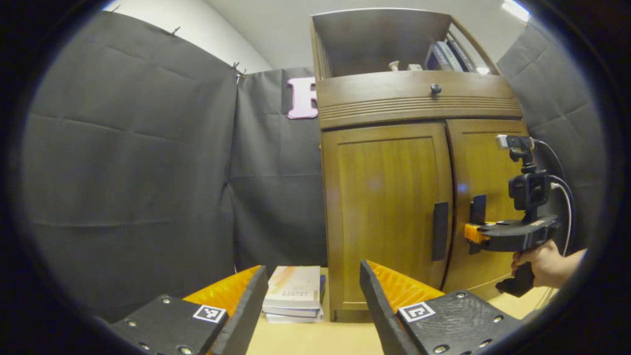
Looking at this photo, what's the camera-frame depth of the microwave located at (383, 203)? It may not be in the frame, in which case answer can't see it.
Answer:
can't see it
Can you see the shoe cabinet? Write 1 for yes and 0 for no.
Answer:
1
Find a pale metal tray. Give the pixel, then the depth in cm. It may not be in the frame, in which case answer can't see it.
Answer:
can't see it
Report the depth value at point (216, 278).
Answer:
approximately 24.3cm
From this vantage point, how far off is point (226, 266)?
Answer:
approximately 26.3cm
